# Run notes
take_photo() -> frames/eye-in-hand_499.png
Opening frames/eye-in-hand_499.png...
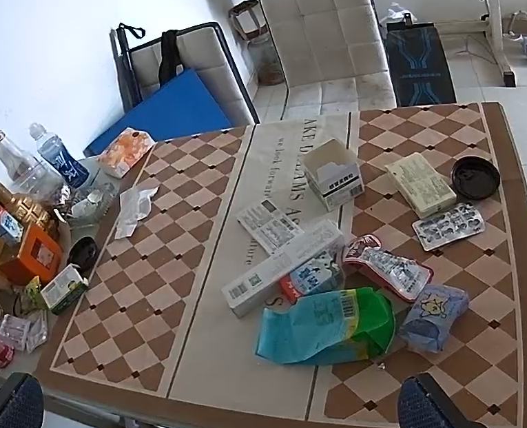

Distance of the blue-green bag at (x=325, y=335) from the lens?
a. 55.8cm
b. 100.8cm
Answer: a
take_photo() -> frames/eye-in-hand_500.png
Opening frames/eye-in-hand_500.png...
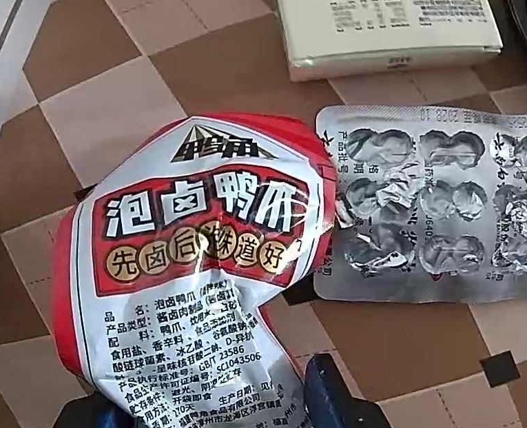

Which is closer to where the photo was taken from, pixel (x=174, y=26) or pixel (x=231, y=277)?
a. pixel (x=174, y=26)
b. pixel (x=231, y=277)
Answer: b
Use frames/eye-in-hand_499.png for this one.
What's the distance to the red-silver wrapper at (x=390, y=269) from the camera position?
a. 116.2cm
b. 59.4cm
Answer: b
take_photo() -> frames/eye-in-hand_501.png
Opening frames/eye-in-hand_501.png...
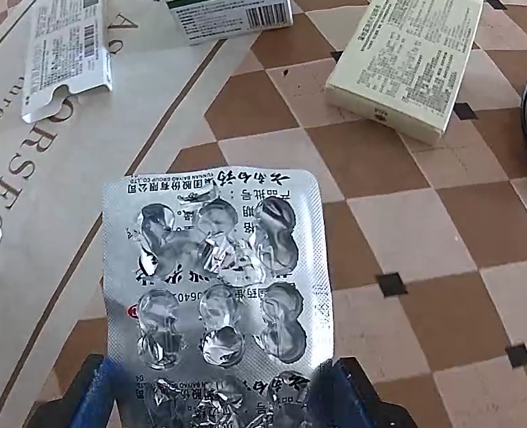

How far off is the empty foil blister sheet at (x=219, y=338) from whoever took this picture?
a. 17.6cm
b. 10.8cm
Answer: b
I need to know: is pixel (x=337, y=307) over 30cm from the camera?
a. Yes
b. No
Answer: b
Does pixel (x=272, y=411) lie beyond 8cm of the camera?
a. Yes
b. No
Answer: a
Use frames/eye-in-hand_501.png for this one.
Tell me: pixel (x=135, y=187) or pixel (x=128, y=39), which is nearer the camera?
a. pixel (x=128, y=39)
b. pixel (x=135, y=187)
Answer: b
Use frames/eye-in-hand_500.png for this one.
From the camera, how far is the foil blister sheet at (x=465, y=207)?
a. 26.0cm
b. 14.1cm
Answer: b
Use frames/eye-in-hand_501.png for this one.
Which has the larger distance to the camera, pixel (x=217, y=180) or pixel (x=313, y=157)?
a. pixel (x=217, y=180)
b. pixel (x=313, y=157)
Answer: b
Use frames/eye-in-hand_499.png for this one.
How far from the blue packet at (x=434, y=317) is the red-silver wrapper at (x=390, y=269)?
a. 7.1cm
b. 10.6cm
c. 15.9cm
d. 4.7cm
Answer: b
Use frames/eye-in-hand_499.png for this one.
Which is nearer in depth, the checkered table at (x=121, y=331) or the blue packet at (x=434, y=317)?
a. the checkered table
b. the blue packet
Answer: b
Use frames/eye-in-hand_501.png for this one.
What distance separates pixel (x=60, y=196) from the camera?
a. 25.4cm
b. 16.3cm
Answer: a
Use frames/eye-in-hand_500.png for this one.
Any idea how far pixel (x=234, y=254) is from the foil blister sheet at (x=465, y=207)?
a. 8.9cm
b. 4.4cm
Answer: a
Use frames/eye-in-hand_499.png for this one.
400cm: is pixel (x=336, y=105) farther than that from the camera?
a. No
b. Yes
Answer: a
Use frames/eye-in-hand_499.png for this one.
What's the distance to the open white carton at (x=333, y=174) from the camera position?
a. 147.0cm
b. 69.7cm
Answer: b
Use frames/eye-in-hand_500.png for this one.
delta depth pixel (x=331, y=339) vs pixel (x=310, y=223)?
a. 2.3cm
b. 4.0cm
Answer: b
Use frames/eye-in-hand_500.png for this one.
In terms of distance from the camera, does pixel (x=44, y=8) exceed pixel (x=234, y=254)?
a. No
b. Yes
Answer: b
